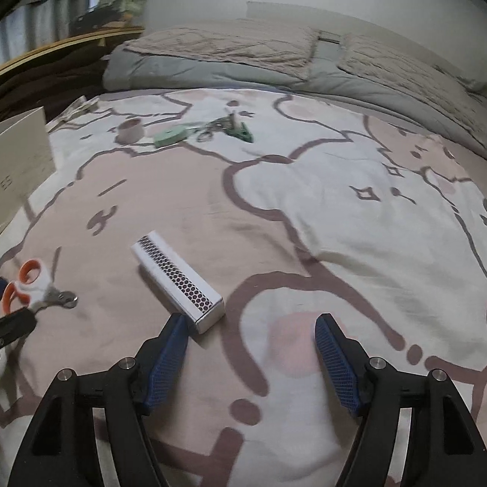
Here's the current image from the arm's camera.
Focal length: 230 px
- What gripper opening do I need for the white box at (179, 277)?
- 2.0 centimeters
